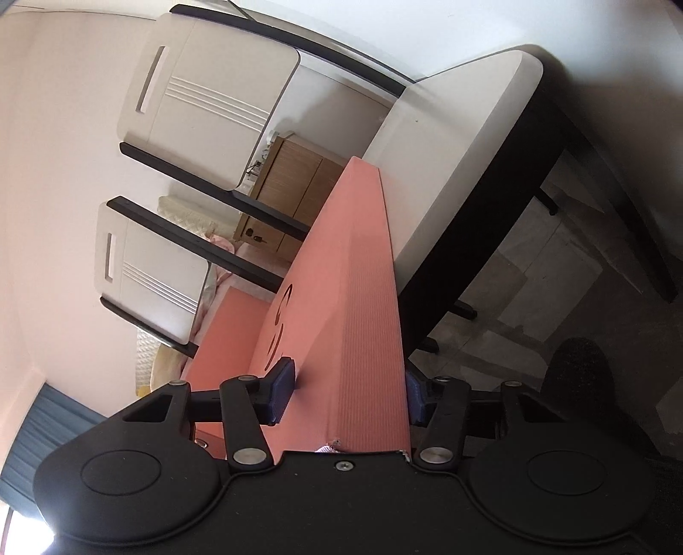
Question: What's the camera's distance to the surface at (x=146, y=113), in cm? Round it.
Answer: 45 cm

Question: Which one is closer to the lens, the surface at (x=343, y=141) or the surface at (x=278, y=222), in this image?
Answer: the surface at (x=278, y=222)

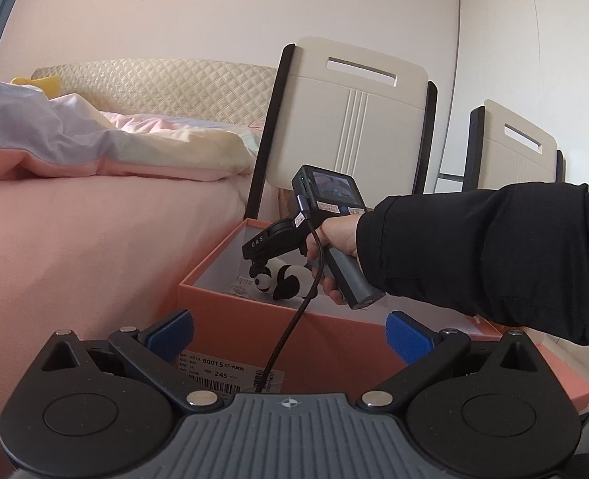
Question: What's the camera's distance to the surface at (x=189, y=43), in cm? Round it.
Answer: 121 cm

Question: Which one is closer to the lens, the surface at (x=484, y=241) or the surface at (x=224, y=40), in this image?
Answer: the surface at (x=484, y=241)

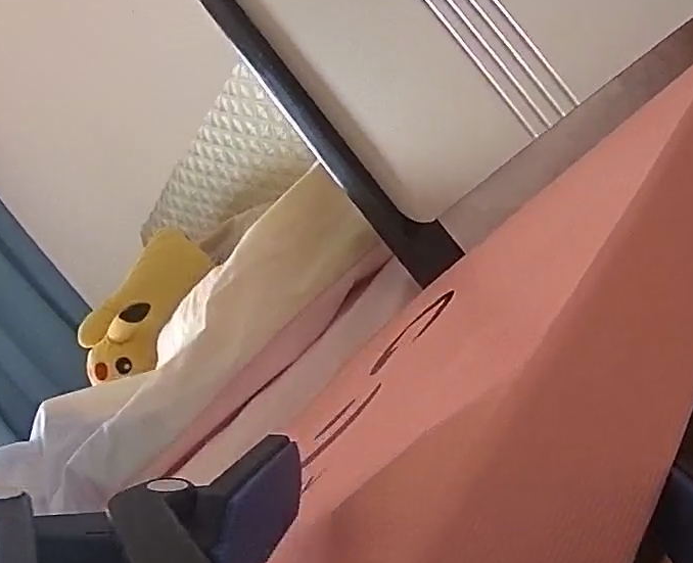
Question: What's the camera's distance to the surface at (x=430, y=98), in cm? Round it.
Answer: 43 cm

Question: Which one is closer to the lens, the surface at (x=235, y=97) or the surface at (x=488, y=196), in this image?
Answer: the surface at (x=488, y=196)

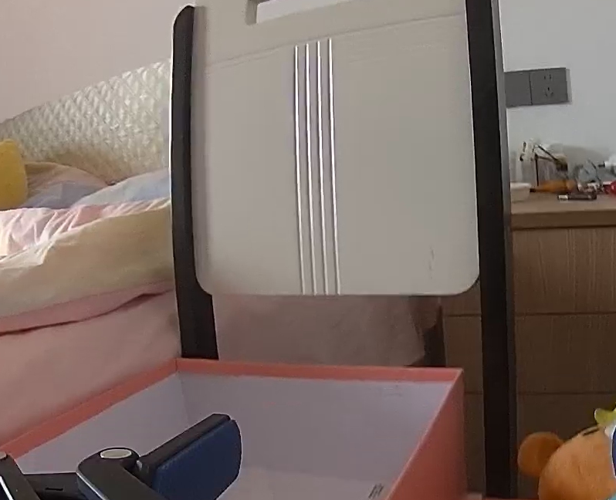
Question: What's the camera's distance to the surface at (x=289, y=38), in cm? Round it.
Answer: 52 cm

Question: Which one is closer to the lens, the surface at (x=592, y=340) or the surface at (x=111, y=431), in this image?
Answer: the surface at (x=111, y=431)

